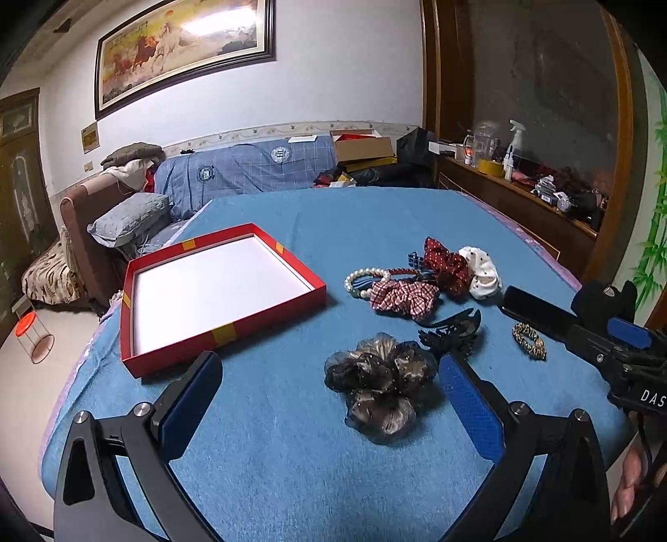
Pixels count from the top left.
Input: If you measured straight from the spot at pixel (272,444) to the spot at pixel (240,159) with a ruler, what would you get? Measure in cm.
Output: Straight line: 186.6 cm.
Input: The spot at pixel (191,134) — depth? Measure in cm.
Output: It's 168.3 cm away.
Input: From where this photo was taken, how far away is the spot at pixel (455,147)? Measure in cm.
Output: Looks like 107.4 cm.
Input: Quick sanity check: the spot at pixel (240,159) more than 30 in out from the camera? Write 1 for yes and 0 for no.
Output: 1
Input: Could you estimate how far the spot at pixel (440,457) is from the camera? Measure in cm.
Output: 16.0 cm, roughly.
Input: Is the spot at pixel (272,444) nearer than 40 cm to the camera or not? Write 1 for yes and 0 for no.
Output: 1
